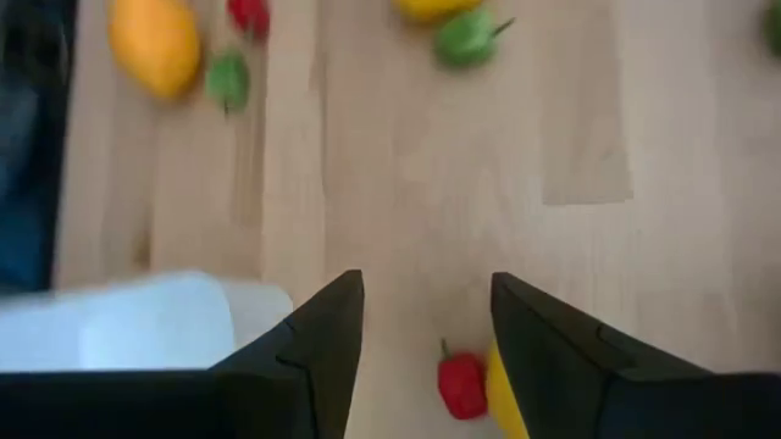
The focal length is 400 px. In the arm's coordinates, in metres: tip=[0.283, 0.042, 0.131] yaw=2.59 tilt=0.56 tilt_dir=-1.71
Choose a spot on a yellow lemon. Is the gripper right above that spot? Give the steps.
Yellow lemon: pixel (153, 28)
Where the gripper would land: (465, 284)
Offset right in the image ≈ -0.198 m
Offset up in the image ≈ 0.168 m
Image right, in the arm's axes = (cos(yaw), sin(yaw)) = (cos(2.59), sin(2.59)) = (-0.852, 0.524)
Image up, in the arm's axes = (-sin(yaw), cos(yaw)) = (-0.524, -0.852)
Move = offset right * image right + offset up * image up = -0.198 * (-0.852, 0.524) + 0.168 * (-0.524, -0.852) = (0.081, -0.247) m
Target = tip + move = (0.283, 0.042) + (0.081, -0.247) = (0.364, -0.205) m
Distance to move = sqrt(0.081^2 + (-0.247)^2) = 0.260 m
Lined up (within 0.02 m)? 0.260 >= 0.02, so no
